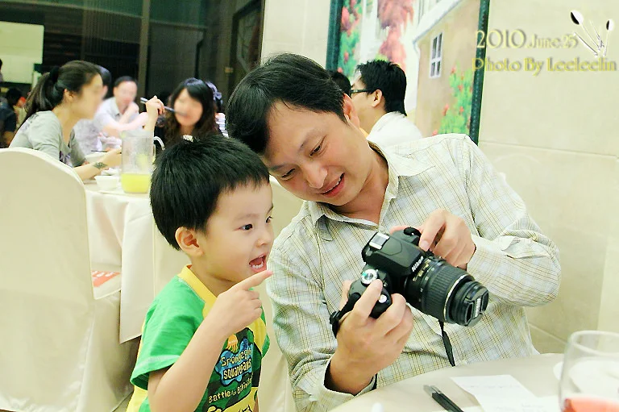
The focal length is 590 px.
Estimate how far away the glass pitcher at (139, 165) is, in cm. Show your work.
Edge pixels: (143, 129), (140, 193)
Real size: about 27.6 cm
Apparent size = sqrt((143 - 140)^2 + (193 - 129)^2) = 64 px
Distance from the camera = focal length * real size / apparent size = 590 * 27.6 / 64 = 254.4 cm
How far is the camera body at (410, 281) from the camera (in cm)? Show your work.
Edge pixels: (351, 285), (487, 306)
Real size: about 18.8 cm
Apparent size = sqrt((487 - 351)^2 + (306 - 285)^2) = 138 px
Distance from the camera = focal length * real size / apparent size = 590 * 18.8 / 138 = 80.4 cm
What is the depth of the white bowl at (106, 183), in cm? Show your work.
Edge pixels: (96, 183), (120, 181)
Real size: about 10.3 cm
Apparent size = sqrt((120 - 96)^2 + (183 - 181)^2) = 24 px
Distance from the camera = focal length * real size / apparent size = 590 * 10.3 / 24 = 253.2 cm
